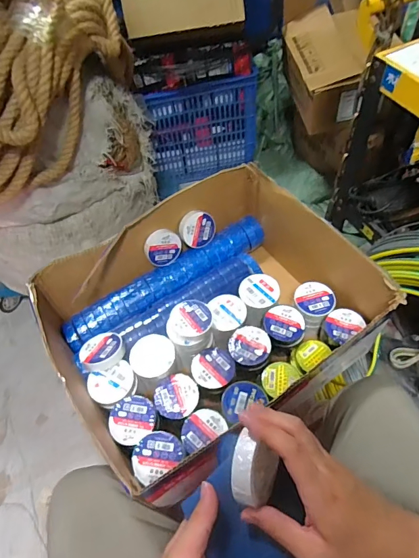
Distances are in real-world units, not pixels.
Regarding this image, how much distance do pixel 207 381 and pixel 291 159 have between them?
115.4 cm

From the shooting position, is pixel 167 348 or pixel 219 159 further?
pixel 219 159

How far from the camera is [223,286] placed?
2.299 ft

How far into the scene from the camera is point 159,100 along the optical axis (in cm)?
130.2

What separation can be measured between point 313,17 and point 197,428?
117.0 cm

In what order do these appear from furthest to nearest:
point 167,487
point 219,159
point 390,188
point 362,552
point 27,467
point 219,159 > point 27,467 > point 390,188 > point 167,487 > point 362,552

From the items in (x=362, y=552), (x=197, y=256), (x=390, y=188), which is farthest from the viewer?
(x=390, y=188)

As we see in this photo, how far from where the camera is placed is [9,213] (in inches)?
35.17

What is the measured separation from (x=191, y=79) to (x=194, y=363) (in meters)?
1.011

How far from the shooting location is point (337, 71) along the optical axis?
1.077m

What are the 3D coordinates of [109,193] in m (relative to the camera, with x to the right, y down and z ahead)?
(-0.248, -0.213, 0.972)

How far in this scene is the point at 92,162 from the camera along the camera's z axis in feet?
2.905

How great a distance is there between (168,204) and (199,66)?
28.27 inches

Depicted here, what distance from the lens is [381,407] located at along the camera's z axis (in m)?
0.546

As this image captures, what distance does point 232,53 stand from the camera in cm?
119.8

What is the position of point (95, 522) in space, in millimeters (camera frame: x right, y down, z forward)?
(-146, 312, 501)

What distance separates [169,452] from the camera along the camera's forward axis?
1.655ft

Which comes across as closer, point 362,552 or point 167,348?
point 362,552

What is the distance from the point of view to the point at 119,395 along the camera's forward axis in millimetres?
571

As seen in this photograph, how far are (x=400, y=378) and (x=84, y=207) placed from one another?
88.7 cm

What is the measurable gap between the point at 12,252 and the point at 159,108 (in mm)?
692

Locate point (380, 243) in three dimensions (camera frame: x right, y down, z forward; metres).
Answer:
(0.370, -0.077, 0.844)

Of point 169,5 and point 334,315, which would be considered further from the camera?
point 169,5
